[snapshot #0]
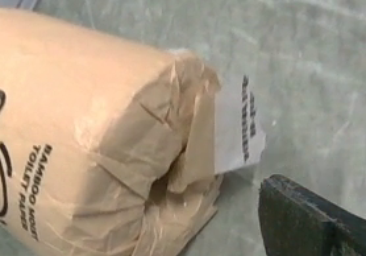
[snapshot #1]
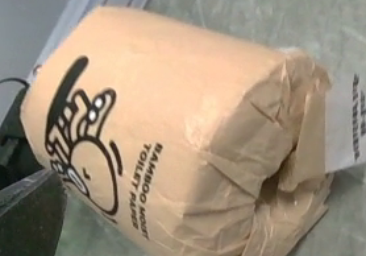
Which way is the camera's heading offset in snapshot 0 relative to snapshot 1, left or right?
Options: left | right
right
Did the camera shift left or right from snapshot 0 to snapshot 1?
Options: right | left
left
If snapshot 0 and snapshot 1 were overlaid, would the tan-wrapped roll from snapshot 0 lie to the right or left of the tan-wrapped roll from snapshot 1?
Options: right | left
left
